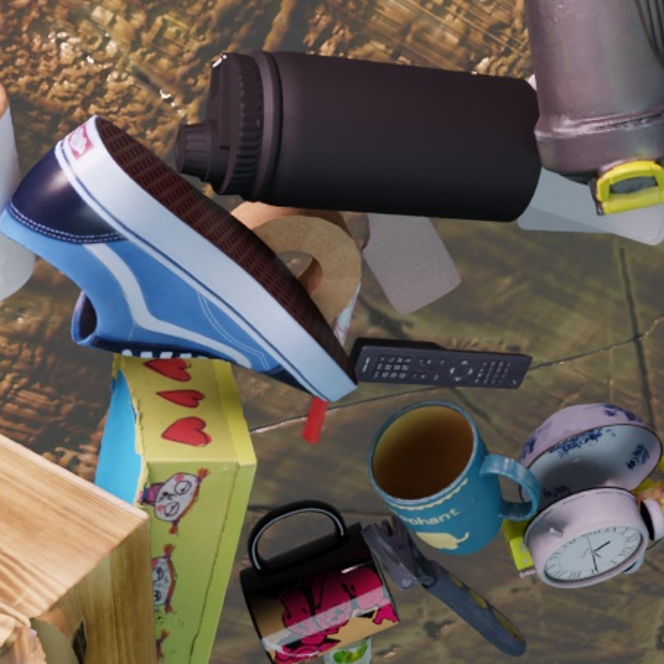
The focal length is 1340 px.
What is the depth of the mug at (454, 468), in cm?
97.2
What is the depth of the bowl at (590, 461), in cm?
101.8
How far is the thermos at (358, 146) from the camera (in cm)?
76.3
